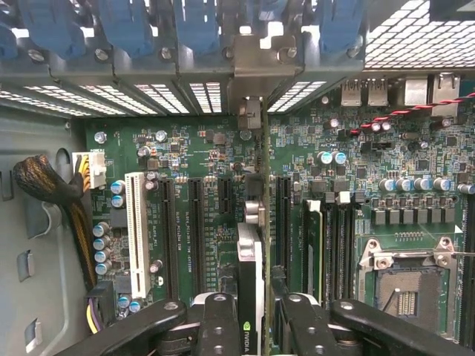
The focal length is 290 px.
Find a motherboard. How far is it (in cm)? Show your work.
Pixel: (368, 205)
Edge pixels: (92, 213), (465, 222)
Apparent size = √((465 − 92)² + (222 − 213)²) = 373 px
Real size ≈ 27.4 cm
Depth = focal length × real size ÷ apparent size = 290 × 27.4 ÷ 373 = 21.3 cm
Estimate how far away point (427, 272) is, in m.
0.218
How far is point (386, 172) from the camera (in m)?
0.211
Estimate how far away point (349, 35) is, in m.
0.085
